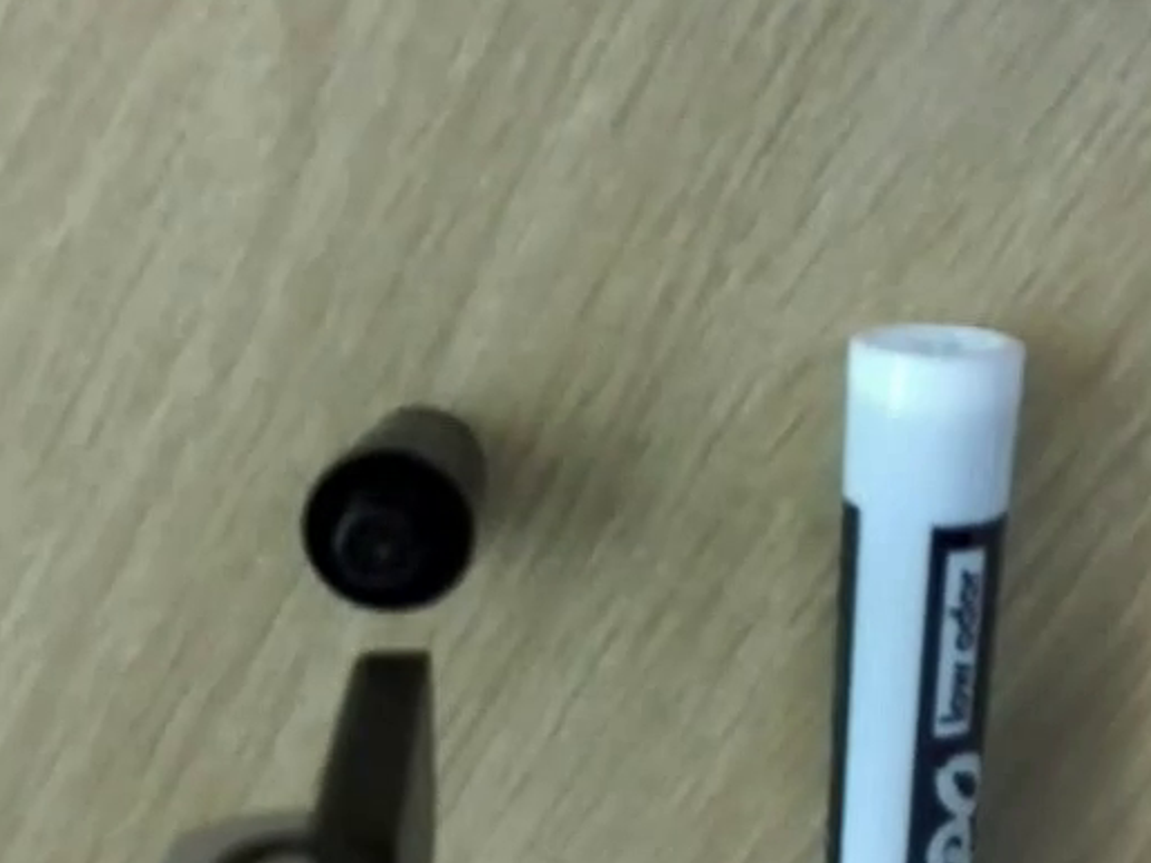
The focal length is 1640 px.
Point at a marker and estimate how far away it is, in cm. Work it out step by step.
Position in the image: (919, 685)
Endpoints: (834, 698), (988, 706)
Size in pixels = sqrt((988 - 834)**2 + (706 - 698)**2) = 154 px
True size ~ 1.7 cm
Depth = focal length * true size / size in pixels = 1640 * 1.7 / 154 = 18.1 cm
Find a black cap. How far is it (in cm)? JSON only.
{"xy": [396, 506], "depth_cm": 17.6}
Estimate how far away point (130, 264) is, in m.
0.201
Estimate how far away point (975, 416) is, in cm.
17.9
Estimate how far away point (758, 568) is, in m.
0.204
